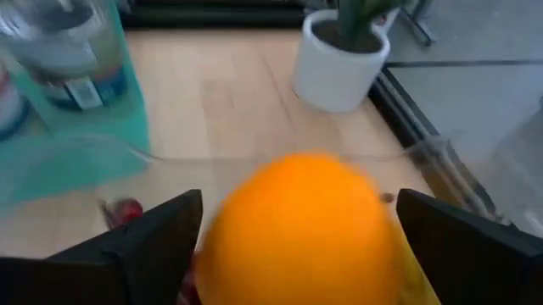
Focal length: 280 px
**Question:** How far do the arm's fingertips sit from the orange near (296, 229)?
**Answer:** 0.022 meters

